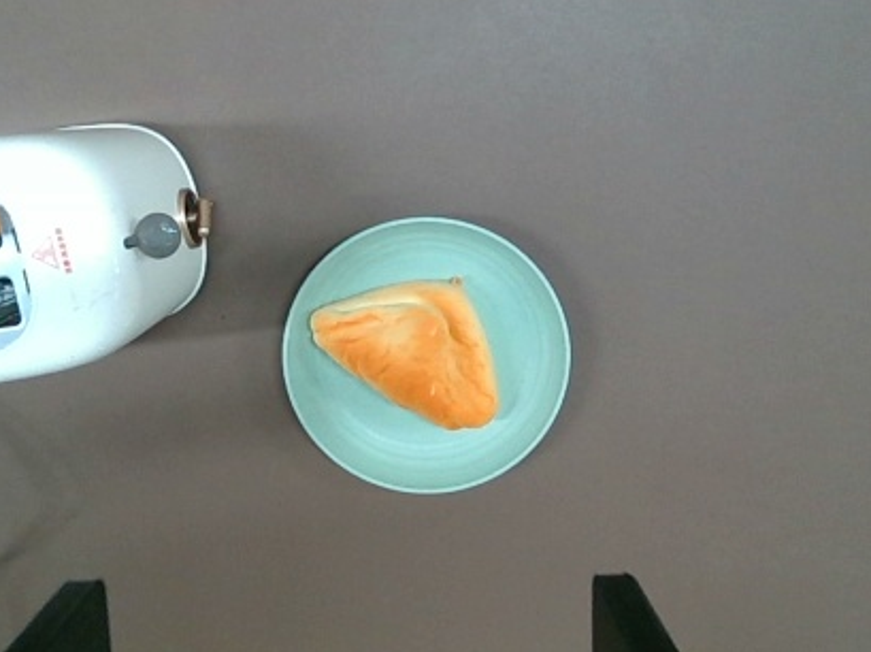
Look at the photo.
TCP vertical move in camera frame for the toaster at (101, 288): up
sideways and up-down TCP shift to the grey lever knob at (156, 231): 13 centimeters left / 5 centimeters up
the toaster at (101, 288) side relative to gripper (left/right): left
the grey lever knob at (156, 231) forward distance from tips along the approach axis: 29 centimeters
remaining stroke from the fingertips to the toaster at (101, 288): 27 centimeters
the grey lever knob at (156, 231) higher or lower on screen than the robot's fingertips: higher
